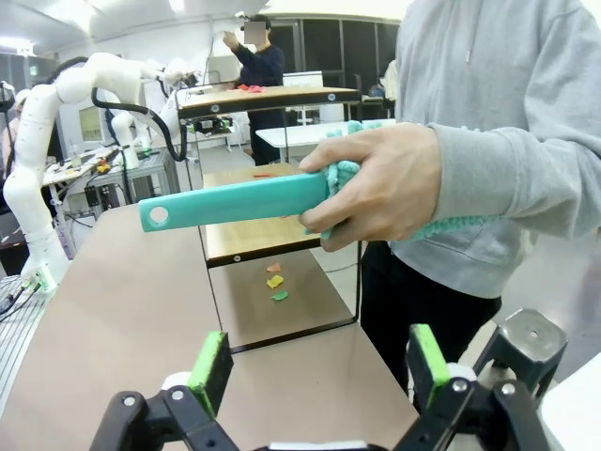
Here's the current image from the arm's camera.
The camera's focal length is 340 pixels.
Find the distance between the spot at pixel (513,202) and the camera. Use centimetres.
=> About 24.6 centimetres.
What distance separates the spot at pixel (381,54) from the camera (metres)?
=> About 5.235 metres from the camera.
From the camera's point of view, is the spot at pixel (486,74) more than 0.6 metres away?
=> Nope.
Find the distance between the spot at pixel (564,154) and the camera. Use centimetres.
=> Depth: 24.7 centimetres.
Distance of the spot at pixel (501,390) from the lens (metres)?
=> Approximately 0.084 metres.
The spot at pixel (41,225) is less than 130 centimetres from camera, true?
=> Yep.
